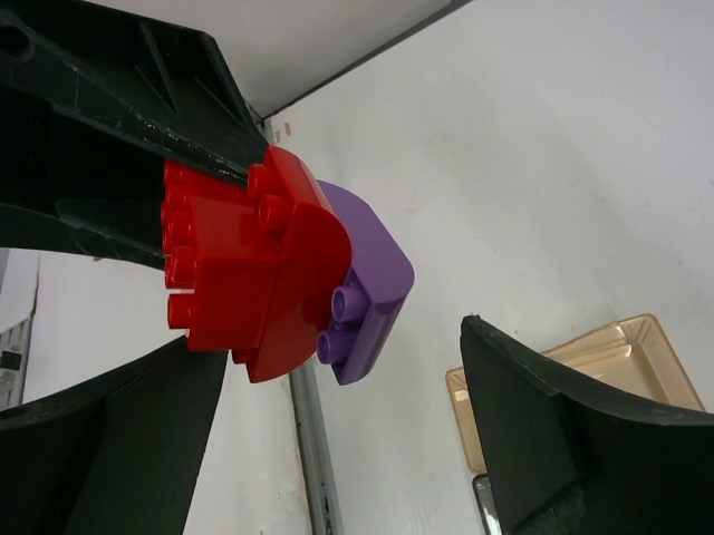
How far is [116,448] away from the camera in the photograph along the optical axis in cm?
8.1

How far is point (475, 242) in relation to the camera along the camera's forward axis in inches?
18.29

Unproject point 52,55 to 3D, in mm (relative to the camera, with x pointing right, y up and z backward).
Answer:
(-84, 60, -120)

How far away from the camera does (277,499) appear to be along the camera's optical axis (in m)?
0.45

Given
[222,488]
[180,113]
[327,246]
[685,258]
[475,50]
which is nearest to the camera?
[327,246]

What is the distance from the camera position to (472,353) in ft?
0.43

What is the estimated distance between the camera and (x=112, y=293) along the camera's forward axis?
0.70 meters

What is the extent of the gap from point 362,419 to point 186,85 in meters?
0.37

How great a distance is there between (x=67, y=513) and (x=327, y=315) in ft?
0.23

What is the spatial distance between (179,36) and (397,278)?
0.12 m

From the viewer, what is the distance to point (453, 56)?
1.905 feet

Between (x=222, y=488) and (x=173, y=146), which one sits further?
(x=222, y=488)

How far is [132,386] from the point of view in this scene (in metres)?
0.09

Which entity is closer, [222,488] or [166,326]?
[222,488]

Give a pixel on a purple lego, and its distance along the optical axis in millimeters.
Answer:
(363, 280), 111 millimeters

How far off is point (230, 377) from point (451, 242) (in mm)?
306

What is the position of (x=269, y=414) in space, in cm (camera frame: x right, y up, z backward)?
(-10.0, -16.0, -49.1)

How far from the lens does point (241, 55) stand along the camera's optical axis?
69.3 cm
